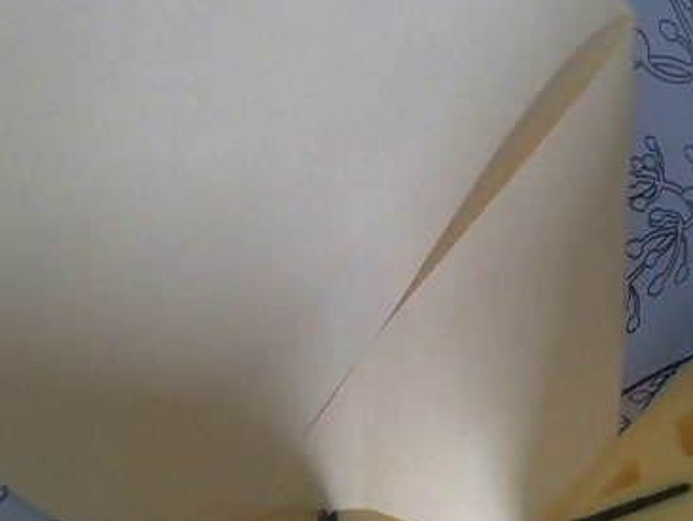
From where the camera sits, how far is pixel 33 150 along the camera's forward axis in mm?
70

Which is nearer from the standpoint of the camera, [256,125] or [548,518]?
[256,125]

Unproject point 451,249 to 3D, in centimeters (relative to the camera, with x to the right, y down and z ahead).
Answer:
(1.4, -0.1, 10.0)

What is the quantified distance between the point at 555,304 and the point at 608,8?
0.04 meters

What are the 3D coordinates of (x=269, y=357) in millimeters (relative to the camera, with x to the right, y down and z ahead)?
(-9, 11, 87)

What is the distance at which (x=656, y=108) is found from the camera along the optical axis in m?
0.12

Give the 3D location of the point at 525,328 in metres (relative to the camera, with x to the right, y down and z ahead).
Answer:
(0.026, 0.010, 0.108)

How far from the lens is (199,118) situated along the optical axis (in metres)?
0.08

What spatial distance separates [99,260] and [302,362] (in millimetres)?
28

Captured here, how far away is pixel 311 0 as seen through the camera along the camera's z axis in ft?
0.28

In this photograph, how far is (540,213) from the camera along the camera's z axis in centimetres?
10.7

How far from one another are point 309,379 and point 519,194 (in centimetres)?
4.0

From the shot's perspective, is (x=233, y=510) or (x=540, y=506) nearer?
(x=233, y=510)

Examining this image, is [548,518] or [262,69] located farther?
[548,518]

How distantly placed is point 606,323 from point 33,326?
0.09 m

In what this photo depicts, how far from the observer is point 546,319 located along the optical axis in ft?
0.36

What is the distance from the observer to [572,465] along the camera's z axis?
0.12m

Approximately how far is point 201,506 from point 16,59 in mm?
52

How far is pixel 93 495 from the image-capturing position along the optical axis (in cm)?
7.7

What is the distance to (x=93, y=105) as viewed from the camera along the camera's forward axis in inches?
2.86
